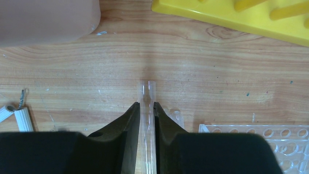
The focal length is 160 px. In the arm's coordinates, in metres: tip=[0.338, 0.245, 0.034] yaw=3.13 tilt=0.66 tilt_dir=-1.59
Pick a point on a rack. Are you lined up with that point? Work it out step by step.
Rack: pixel (277, 137)
Going straight down, the gripper lands at: (147, 102)
Gap right in the picture ≈ 0.147 m
Gap up in the picture ≈ -0.043 m
Picture right, in the arm's axes = (cos(yaw), sin(yaw)) = (cos(3.13), sin(3.13)) = (-1.000, 0.012)
Picture up, in the arm's axes = (-sin(yaw), cos(yaw)) = (-0.012, -1.000)
Move = gap right * picture right + gap up * picture up = 0.147 * (-1.000, 0.012) + (-0.043) * (-0.012, -1.000) = (-0.146, 0.045) m
Goal = tip + move = (0.338, 0.245) + (-0.146, 0.045) = (0.192, 0.290) m
Distance to move = sqrt((-0.146)^2 + 0.045^2) = 0.153 m
Lined up (within 0.02 m)? 0.153 >= 0.02, so no
